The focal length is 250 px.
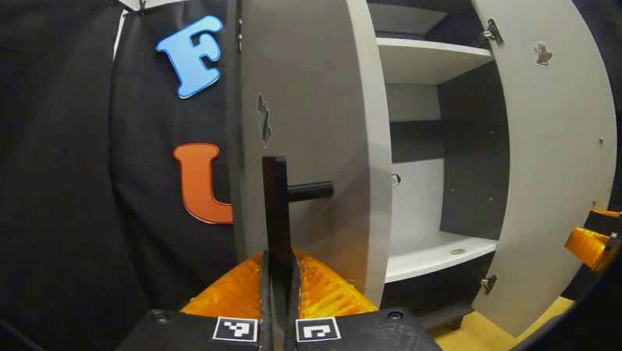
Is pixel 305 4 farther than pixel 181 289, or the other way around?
pixel 181 289

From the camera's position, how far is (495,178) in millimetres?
436

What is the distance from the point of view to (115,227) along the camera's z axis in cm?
59.8

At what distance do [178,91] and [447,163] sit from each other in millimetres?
849

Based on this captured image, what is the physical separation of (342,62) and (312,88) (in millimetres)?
35

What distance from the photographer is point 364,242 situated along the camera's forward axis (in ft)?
0.39

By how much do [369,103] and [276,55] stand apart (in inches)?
5.12

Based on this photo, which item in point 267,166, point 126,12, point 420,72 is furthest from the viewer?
point 126,12

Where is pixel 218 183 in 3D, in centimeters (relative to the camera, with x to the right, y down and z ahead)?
(-27.1, 3.1, 69.9)

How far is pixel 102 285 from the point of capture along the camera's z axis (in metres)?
0.48

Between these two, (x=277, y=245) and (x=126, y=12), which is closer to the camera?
(x=277, y=245)

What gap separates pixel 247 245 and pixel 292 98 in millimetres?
221

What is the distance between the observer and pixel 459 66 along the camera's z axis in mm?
416

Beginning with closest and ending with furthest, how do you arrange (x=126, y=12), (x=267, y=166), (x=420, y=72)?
1. (x=267, y=166)
2. (x=420, y=72)
3. (x=126, y=12)

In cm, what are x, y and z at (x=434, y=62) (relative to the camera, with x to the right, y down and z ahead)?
(24.7, -23.4, 39.5)

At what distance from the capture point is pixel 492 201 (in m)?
0.45

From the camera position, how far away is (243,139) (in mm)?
297

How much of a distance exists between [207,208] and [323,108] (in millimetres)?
651

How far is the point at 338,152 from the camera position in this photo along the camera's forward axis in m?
0.13

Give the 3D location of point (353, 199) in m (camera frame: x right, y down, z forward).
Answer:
(0.022, 0.014, 0.126)

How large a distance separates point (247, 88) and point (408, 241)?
0.60 m

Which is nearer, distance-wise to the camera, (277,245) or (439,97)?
(277,245)

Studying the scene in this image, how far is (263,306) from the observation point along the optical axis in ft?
0.28
